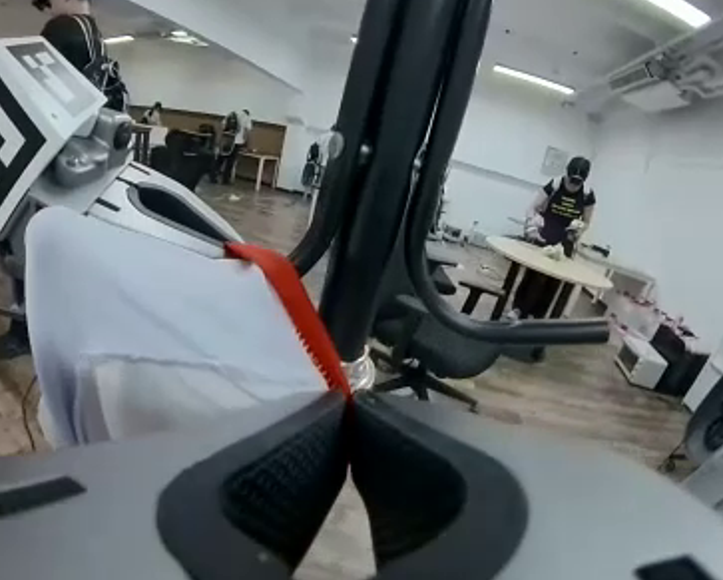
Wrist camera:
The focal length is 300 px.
[request] Can you tell me whether the spot at pixel (427, 170) or the spot at pixel (514, 34) is closer to the camera?
A. the spot at pixel (514, 34)
B. the spot at pixel (427, 170)
[reply] B
[request] hey which is further back, the spot at pixel (431, 82) or the spot at pixel (568, 20)
A. the spot at pixel (431, 82)
B. the spot at pixel (568, 20)
[reply] B
[request] What is the depth value of the spot at pixel (184, 174)?
A. 3.68 metres
B. 1.97 metres
[reply] B
[request] Find the distance between the spot at pixel (431, 82) and the spot at pixel (399, 110).
[reply] 0.02 metres
[request] Are the camera and the spot at pixel (612, 343) separated by more than 1.5 metres?
A. No
B. Yes
[reply] B
[request] What is the Euclidean distance between the spot at pixel (184, 174) and the spot at pixel (427, 170)?
A. 2.43 metres
B. 1.38 metres
C. 0.79 metres
[reply] A
